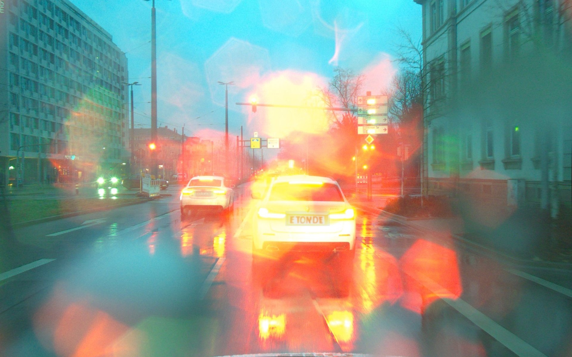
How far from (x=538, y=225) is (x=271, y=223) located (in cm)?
523

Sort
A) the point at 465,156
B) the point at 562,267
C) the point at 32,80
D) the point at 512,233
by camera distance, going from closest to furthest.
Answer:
the point at 562,267 → the point at 512,233 → the point at 465,156 → the point at 32,80

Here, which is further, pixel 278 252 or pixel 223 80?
pixel 223 80

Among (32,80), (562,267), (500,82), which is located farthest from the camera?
(32,80)

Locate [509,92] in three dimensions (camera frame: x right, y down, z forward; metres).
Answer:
(9.12, -3.32, 20.07)

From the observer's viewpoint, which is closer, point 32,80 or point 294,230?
point 294,230

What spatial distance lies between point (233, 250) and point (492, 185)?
17.5 metres

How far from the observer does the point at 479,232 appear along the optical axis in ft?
37.1

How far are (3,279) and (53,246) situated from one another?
3218 mm

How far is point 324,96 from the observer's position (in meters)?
28.8

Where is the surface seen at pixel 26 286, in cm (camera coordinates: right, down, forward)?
(-364, 146, 661)

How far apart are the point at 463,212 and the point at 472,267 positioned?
853 centimetres

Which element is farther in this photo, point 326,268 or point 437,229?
point 437,229

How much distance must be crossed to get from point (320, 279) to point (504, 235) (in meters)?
4.50

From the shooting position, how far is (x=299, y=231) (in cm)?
758

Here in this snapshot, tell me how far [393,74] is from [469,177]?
7410mm

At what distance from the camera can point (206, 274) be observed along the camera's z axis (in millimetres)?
7311

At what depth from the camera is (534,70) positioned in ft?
59.3

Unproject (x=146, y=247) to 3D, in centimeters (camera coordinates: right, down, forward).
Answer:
(-302, 143, 1005)

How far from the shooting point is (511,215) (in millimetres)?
9917

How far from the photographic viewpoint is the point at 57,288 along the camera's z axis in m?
6.46

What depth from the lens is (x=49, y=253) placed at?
9118 mm

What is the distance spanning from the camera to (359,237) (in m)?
7.62
